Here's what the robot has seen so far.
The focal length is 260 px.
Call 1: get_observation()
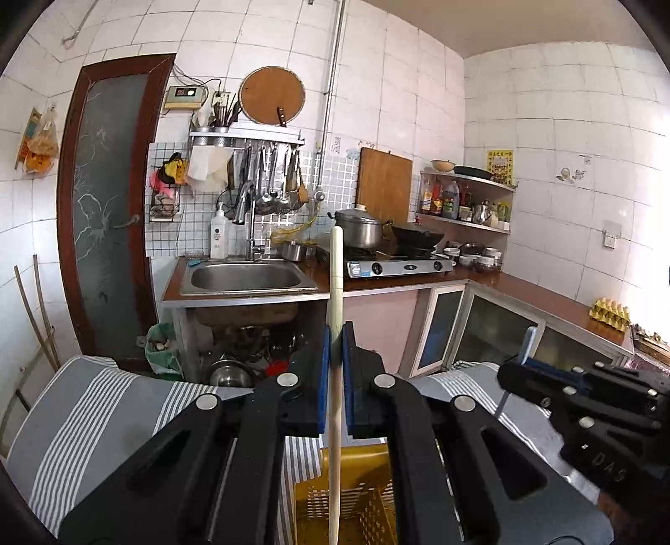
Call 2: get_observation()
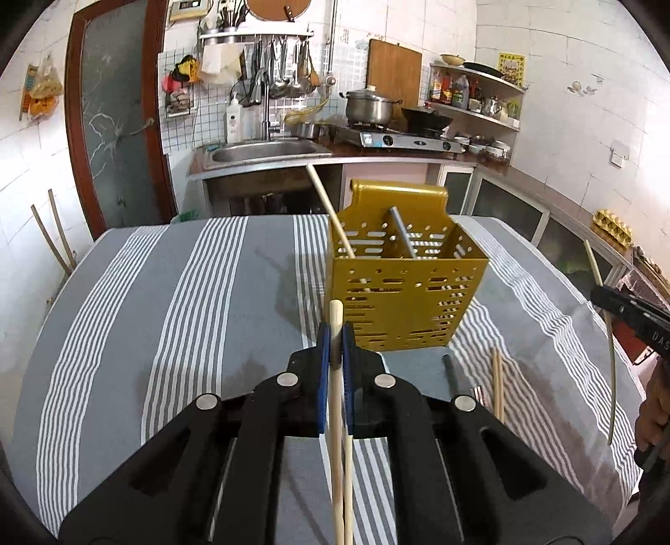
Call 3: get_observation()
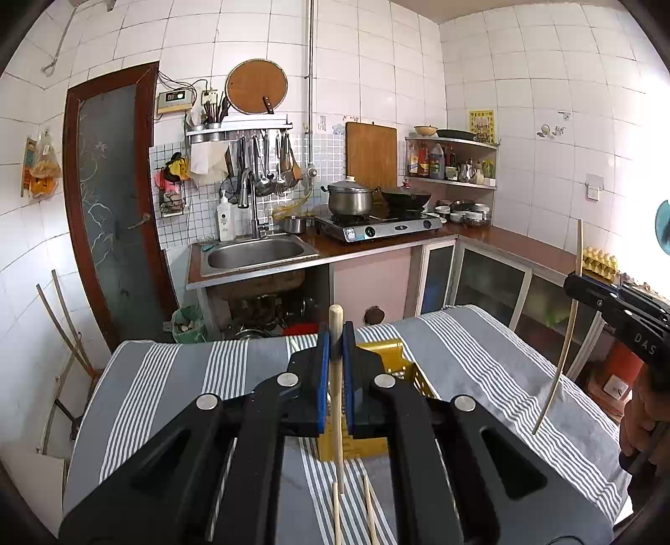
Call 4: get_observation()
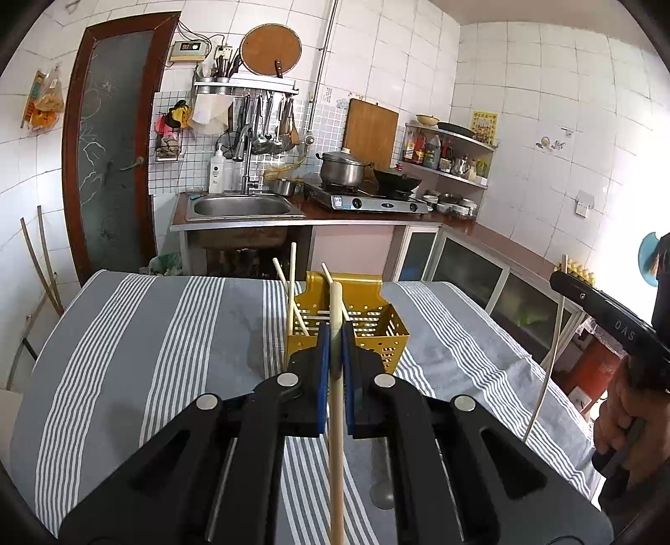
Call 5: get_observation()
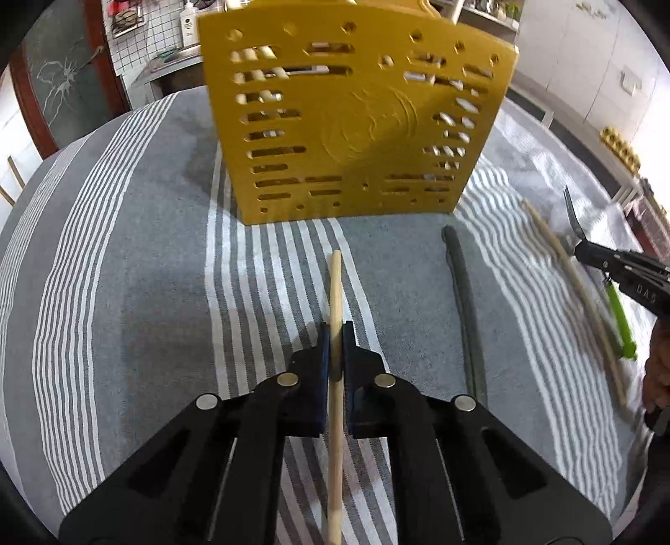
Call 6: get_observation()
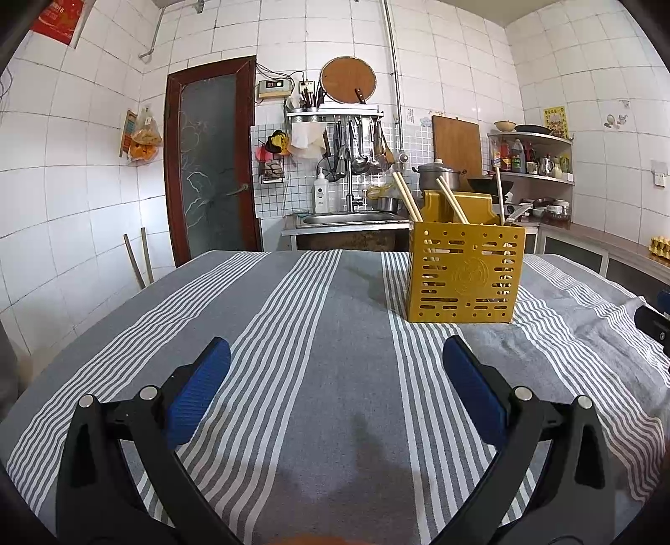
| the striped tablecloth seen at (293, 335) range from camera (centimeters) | 29.0 |
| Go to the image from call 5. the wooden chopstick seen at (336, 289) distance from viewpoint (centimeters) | 13.2 |
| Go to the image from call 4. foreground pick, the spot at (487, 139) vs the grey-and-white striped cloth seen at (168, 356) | grey-and-white striped cloth seen at (168, 356) |
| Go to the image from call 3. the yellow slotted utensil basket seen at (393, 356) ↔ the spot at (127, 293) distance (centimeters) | 162.5 |
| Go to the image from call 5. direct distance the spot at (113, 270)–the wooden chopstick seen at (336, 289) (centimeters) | 15.4 |
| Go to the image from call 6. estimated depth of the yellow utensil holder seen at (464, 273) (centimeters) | 28.6 |
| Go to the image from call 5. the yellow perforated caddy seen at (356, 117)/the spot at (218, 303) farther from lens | spot at (218, 303) |
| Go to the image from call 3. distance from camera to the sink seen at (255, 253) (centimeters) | 120.3 |
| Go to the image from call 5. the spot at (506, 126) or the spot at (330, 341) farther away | spot at (506, 126) |
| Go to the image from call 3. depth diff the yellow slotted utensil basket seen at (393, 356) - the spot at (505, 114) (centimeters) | -106.2 |
